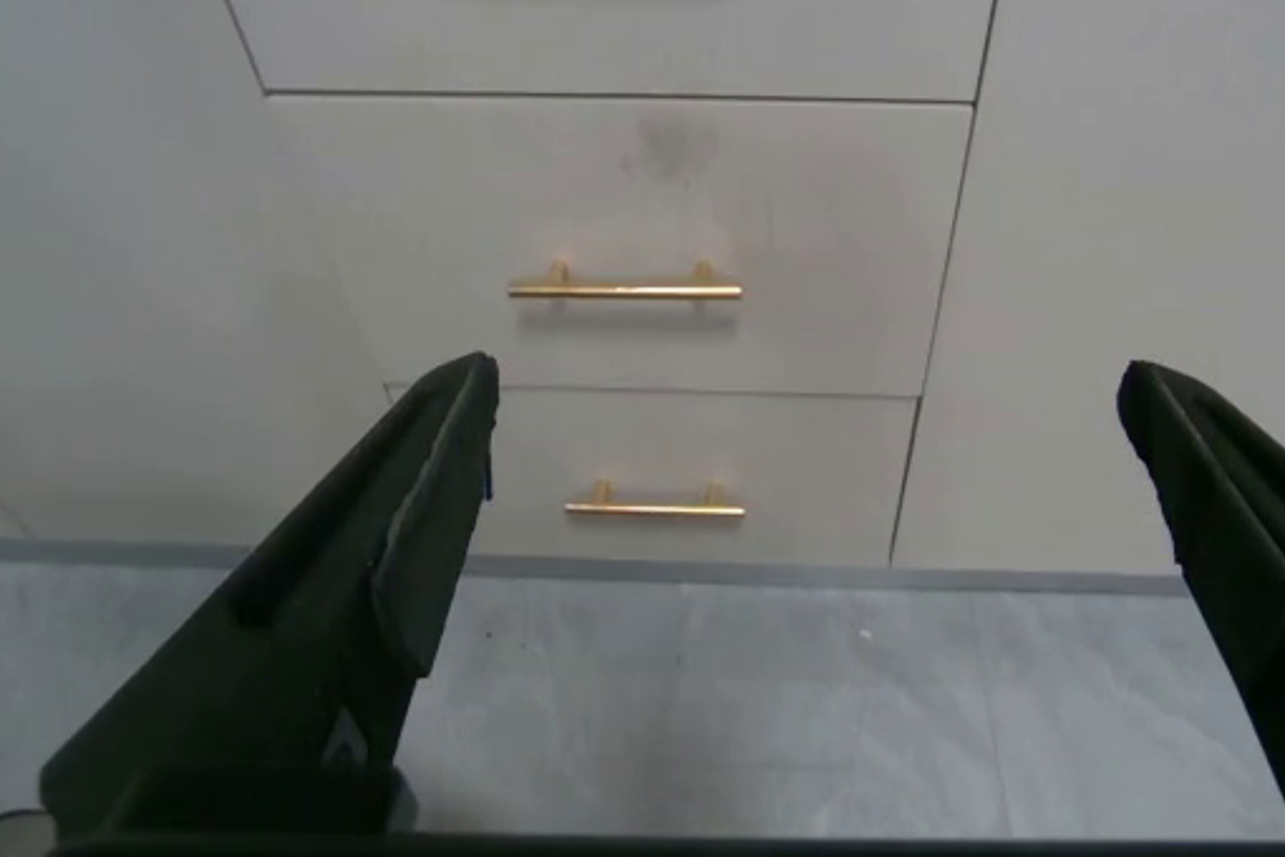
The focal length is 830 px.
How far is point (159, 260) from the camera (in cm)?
57.5
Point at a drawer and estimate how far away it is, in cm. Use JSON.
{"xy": [777, 23], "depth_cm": 45.1}
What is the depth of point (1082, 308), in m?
0.587
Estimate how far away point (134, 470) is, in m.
0.743
